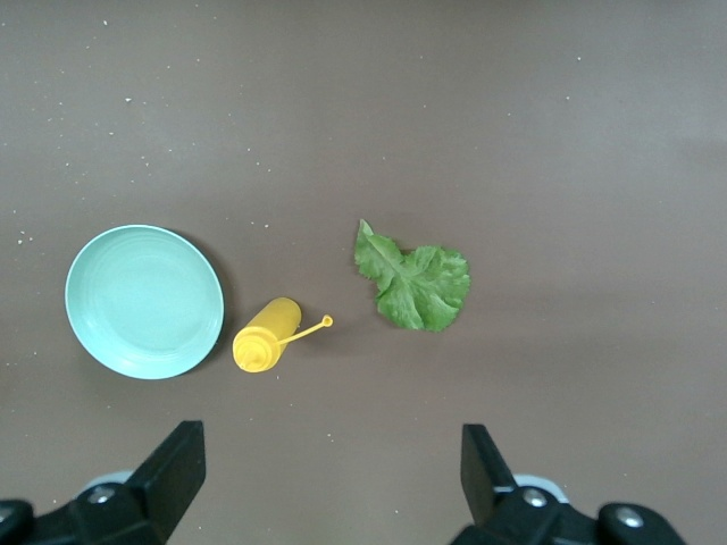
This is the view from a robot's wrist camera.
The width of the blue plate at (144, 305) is 0.195 meters.
